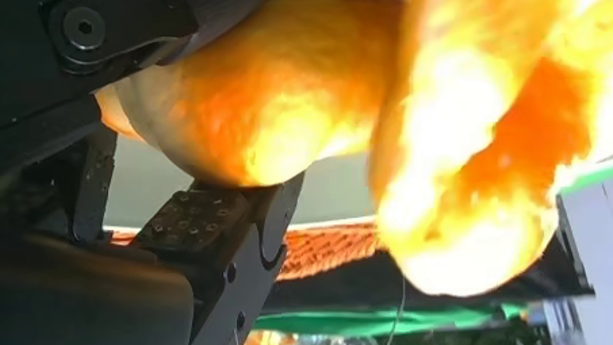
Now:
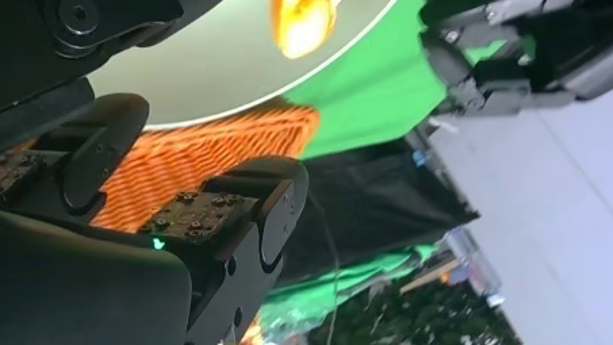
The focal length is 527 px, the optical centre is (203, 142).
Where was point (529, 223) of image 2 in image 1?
out of view
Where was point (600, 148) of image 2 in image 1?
out of view
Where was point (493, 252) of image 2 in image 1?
[590, 307]
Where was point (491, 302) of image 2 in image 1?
out of view
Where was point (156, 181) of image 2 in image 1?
hidden
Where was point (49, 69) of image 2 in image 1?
on the gripper
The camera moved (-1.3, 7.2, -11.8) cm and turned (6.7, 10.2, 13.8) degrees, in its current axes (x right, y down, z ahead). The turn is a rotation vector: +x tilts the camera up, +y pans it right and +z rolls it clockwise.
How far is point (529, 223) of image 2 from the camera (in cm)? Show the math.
In image 1: out of view, so can't triangulate
Estimated depth ≈ 235.5 cm
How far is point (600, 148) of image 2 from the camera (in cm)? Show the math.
In image 1: out of view, so can't triangulate
Estimated depth ≈ 204.7 cm
